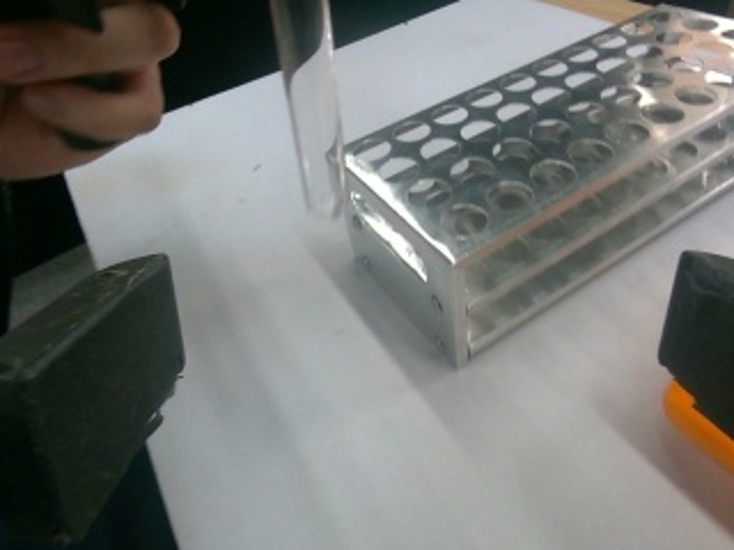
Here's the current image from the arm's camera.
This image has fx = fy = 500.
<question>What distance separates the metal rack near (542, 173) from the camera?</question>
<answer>211 mm</answer>
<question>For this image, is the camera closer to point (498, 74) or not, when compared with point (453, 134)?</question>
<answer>nope</answer>
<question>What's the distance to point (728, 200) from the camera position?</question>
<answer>280 mm</answer>
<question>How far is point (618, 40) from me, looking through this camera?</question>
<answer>284 mm</answer>
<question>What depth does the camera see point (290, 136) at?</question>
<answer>410 mm</answer>
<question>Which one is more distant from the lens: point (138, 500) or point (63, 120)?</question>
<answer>point (138, 500)</answer>
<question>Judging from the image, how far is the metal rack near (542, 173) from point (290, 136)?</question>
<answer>252 mm</answer>
